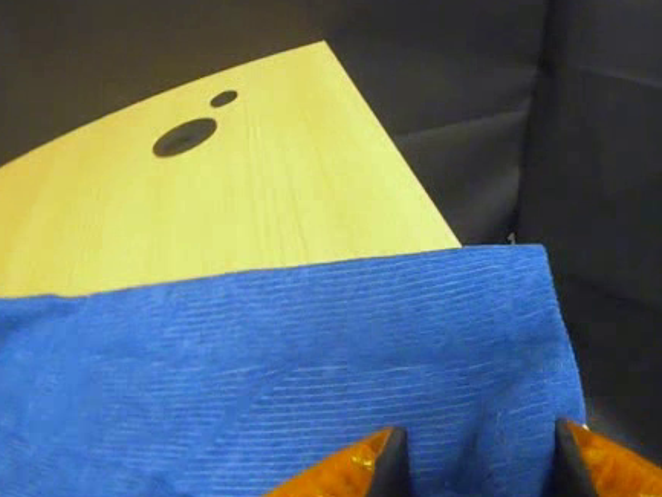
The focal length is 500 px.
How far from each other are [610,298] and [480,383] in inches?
24.19

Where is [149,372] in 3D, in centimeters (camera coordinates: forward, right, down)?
(19.0, -7.9, 5.7)

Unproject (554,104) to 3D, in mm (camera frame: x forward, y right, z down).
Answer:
(552, 275, -213)

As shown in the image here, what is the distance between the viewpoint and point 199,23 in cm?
44.1

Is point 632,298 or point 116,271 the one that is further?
point 632,298

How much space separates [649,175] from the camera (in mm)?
487

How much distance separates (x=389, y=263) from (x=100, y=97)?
0.432 metres

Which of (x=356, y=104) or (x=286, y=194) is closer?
(x=286, y=194)

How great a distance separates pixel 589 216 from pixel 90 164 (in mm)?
607

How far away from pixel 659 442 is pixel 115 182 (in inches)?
35.89

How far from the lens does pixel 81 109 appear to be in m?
0.470

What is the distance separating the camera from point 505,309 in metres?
0.172

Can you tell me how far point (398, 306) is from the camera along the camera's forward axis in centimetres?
18.5

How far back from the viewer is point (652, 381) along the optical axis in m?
0.636

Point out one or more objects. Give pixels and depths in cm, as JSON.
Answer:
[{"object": "table", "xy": [286, 176], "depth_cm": 27.8}]

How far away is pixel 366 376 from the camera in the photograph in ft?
0.545

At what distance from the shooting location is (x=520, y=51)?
53.6 centimetres

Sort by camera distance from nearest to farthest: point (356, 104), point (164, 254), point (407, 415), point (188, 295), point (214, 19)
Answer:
1. point (407, 415)
2. point (188, 295)
3. point (164, 254)
4. point (356, 104)
5. point (214, 19)
